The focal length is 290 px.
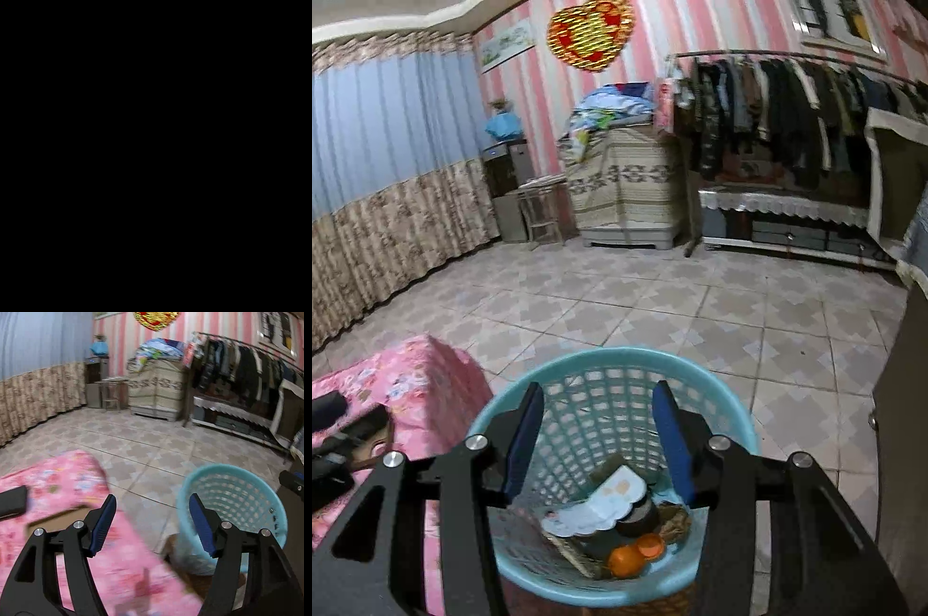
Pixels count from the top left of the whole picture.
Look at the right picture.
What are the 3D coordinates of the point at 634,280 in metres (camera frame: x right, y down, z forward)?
(0.083, -0.150, 1.609)

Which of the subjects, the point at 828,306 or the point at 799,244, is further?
the point at 799,244

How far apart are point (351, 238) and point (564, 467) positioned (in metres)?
2.524

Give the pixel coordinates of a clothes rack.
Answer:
[809,109]

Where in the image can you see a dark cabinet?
(917,451)

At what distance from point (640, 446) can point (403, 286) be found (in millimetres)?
2641

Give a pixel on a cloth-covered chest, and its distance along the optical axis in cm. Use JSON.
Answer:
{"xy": [624, 189], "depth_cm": 182.8}

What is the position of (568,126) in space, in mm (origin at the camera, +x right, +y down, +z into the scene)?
(-355, -1349, 1844)

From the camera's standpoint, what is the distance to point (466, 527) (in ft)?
0.139

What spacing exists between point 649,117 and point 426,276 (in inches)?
93.62

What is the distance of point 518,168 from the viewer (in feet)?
7.871

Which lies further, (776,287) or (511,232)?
(511,232)

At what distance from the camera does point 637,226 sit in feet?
6.381

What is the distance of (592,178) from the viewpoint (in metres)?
1.887

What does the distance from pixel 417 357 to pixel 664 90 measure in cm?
176.9

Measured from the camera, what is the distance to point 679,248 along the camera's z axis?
77.37 inches

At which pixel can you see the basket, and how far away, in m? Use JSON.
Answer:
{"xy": [733, 417], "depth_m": 0.221}

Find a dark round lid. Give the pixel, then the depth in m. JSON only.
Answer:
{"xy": [640, 518], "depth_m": 0.281}

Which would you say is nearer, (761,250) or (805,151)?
(805,151)

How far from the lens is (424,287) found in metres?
2.064

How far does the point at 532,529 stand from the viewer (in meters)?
0.226

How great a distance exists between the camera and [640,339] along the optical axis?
1.147 m

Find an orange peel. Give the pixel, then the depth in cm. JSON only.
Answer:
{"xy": [629, 559], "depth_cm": 25.9}
